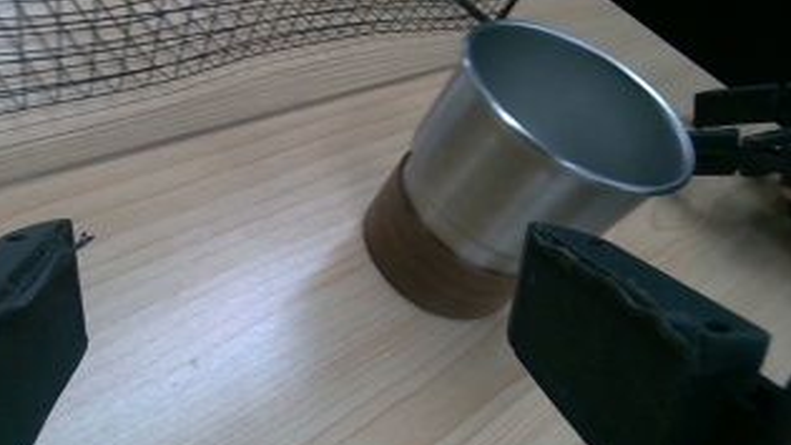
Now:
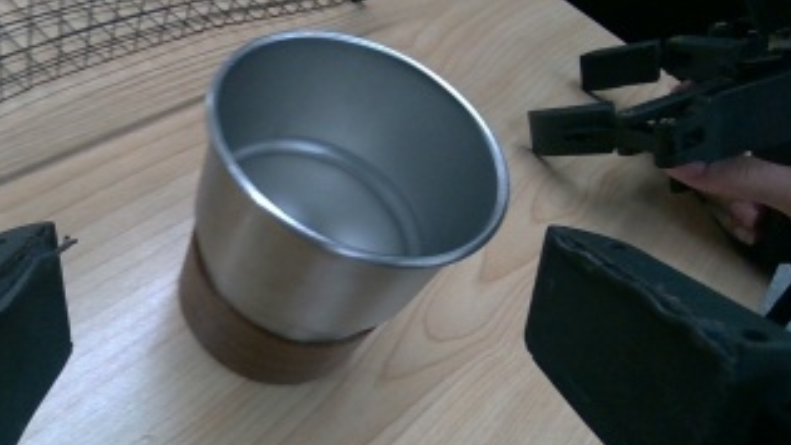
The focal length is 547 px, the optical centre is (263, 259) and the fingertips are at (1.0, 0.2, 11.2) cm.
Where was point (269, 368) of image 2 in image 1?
[448, 297]
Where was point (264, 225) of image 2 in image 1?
[504, 143]
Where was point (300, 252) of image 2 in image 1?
[527, 167]
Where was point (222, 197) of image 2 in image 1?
[469, 127]
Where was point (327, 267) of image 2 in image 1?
[552, 183]
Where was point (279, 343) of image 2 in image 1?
[469, 269]
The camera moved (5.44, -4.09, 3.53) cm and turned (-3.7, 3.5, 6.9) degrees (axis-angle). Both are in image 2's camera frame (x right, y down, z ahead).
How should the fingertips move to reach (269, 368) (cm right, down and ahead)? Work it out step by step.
Same point in image 1: (448, 297)
Lens distortion: small
With the camera's turn undone = (448, 297) rotated by (3.7, -3.5, -6.9) degrees = (412, 241)
Disparity in x = 412 - 269 = 143 px
Pixels from centre = 412 - 263 = 149 px
Depth = (focal length * move right - pixels from centre * move ahead) / disparity = (547 * 5.44 - 149 * 3.53) / 143 = (2975.68 - 525.97) / 143 = 2449.71 / 143 = 17.1 cm
Right of the camera = (x - centre x) * depth / focal length = (269 - 263) * 17.1 / 547 = 0.2 cm
Down from the camera = (y - centre y) * depth / focal length = (368 - 259) * 17.1 / 547 = 3.4 cm
From the fingertips = (right, down, depth) - fingertips = (0.2, 3.4, 17.1) - (1.0, 0.2, 11.2) = (-0.8, 3.2, 5.9) cm
Is that point where the fingertips would close? no
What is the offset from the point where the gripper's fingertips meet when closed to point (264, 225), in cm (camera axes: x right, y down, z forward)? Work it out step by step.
Same point in image 1: (504, 143)
Lens distortion: small
With the camera's turn undone = (504, 143) rotated by (3.7, -3.5, -6.9) degrees = (451, 83)
Disparity in x = 451 - 264 = 187 px
Pixels from centre = 451 - 263 = 188 px
Depth = (focal length * move right - pixels from centre * move ahead) / disparity = (547 * 5.44 - 188 * 3.53) / 187 = (2975.68 - 663.64) / 187 = 2312.04 / 187 = 12.4 cm
Right of the camera = (x - centre x) * depth / focal length = (264 - 263) * 12.4 / 547 = 0.0 cm
Down from the camera = (y - centre y) * depth / focal length = (225 - 259) * 12.4 / 547 = -0.8 cm
From the fingertips = (right, down, depth) - fingertips = (0.0, -0.8, 12.4) - (1.0, 0.2, 11.2) = (-1.0, -1.0, 1.2) cm
Is that point where the fingertips would close? maybe
